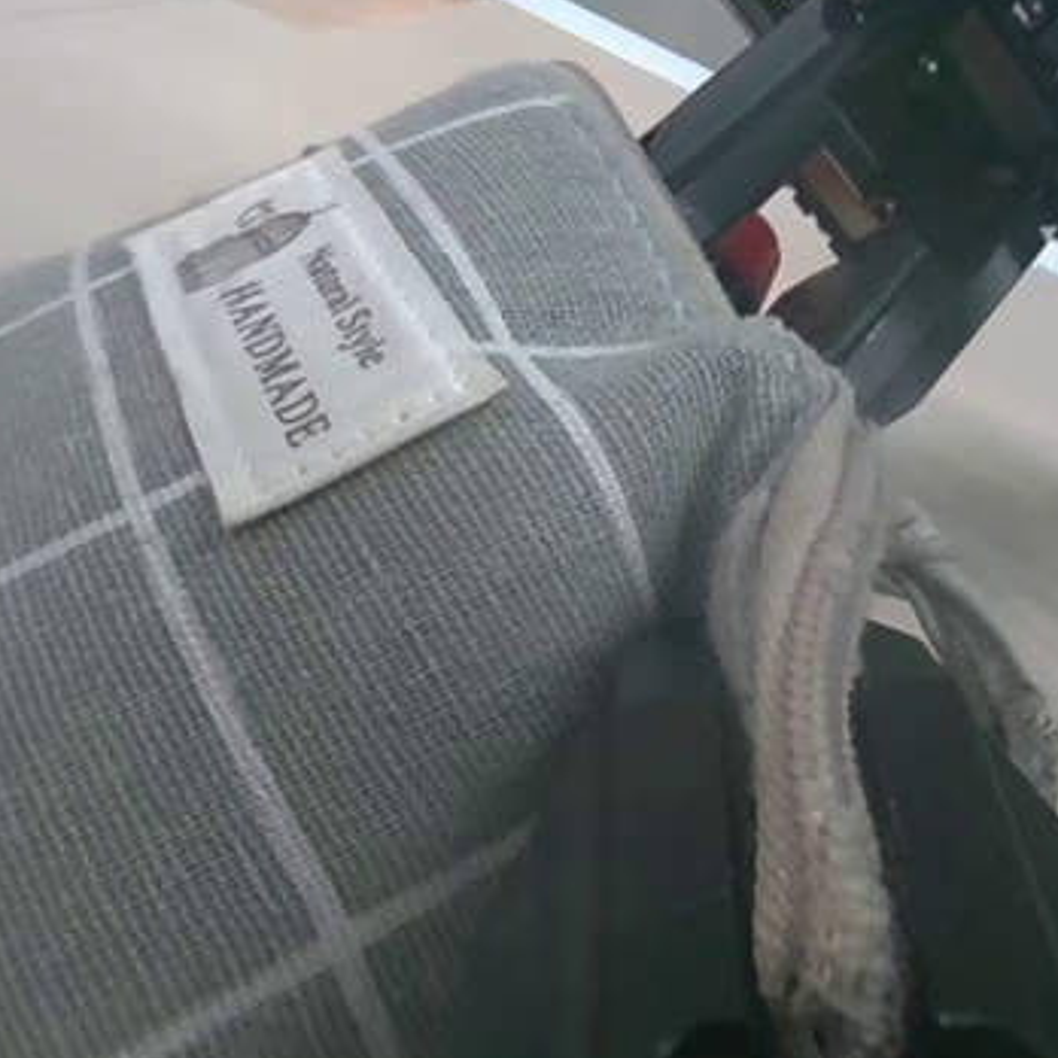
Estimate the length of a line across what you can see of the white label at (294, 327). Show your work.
Actual size ~ 2.5 cm
Edges: (178, 386), (417, 266)
Size in the image = sqrt((417 - 178)**2 + (386 - 266)**2) = 267 px
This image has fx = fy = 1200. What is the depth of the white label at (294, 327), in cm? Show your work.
Depth = focal length * actual size / size in the image = 1200 * 2.5 / 267 = 11.2 cm
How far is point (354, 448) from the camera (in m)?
0.097
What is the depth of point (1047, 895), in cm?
6.3
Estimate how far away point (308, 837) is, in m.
0.084
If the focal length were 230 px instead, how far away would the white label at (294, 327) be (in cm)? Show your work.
Depth = focal length * actual size / size in the image = 230 * 2.5 / 267 = 2.2 cm
